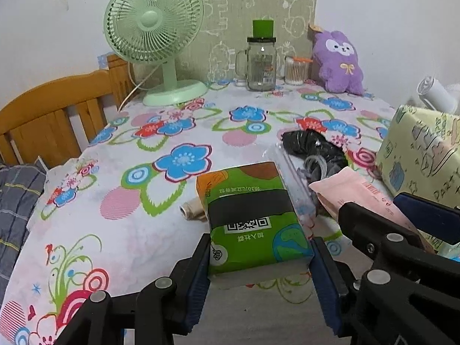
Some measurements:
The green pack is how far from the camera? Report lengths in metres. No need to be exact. 0.12
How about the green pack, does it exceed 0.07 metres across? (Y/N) N.
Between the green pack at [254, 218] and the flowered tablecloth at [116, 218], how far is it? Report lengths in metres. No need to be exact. 0.19
